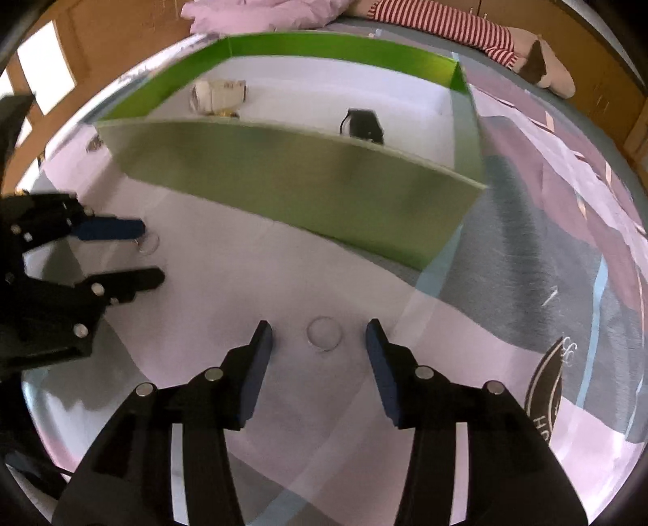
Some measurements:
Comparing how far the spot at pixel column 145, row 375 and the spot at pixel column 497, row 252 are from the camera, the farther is the spot at pixel column 497, row 252.
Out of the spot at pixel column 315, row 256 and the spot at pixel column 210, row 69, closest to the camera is the spot at pixel column 315, row 256.
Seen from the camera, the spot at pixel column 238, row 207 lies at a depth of 15.8 cm.
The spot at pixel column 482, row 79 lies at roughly 30.2 cm from the camera.
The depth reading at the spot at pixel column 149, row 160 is 14.2 cm.
